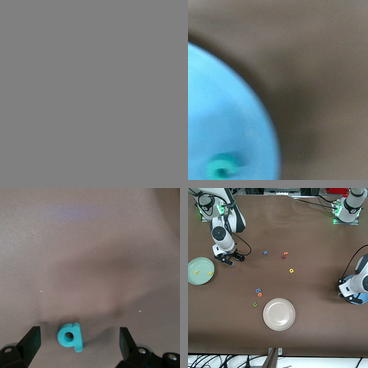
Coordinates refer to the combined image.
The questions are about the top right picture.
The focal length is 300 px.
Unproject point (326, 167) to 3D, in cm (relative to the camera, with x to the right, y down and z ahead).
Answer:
(3.9, 6.3, 24.7)

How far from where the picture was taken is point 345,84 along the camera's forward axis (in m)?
0.220

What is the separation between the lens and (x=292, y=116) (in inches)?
8.99

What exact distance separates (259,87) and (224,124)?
0.124 ft

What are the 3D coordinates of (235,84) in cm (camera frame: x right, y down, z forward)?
(-2.8, -0.4, 19.8)

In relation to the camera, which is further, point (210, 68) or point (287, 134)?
point (287, 134)

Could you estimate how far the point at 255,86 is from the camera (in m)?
0.218

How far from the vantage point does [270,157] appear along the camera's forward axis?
0.709 feet

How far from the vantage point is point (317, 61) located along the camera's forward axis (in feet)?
0.699

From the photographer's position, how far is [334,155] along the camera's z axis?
24.3 centimetres

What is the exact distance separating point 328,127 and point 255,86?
6.5 cm

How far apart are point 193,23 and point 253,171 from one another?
11.8 cm

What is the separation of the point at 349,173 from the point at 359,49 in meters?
0.104

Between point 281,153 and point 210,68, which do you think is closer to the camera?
point 210,68

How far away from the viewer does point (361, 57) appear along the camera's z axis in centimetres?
21.3

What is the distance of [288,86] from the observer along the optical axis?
0.718ft

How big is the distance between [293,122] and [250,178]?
0.181 ft

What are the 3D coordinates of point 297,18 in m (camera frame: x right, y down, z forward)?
(0.013, -0.048, 0.201)

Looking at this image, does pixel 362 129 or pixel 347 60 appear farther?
pixel 362 129

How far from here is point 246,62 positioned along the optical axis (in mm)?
211

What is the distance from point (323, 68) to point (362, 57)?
1.12 inches
